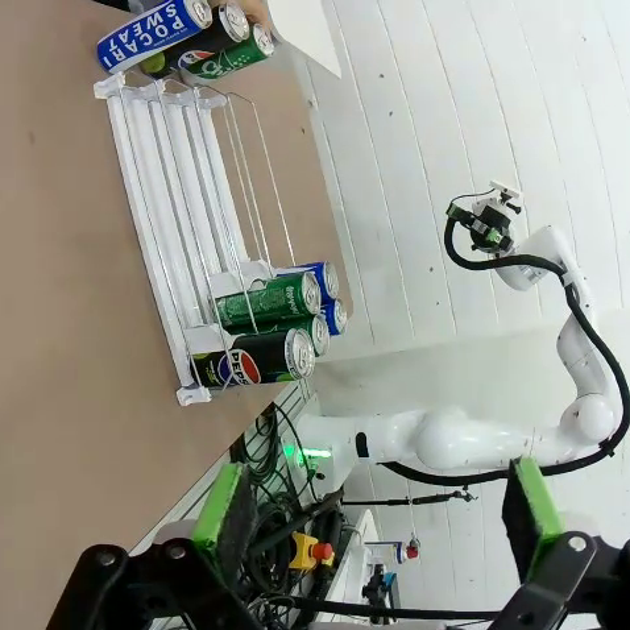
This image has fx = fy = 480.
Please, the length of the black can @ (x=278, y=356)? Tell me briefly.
I'd put the black can @ (x=278, y=356) at 0.137 metres.
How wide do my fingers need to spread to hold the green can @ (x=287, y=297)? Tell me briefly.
Just about 0.042 metres.
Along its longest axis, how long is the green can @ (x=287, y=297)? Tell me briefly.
I make the green can @ (x=287, y=297) about 0.132 metres.
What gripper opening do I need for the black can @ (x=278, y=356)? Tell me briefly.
Looks like 0.052 metres.
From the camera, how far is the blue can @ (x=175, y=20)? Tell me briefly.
That's 0.410 metres.
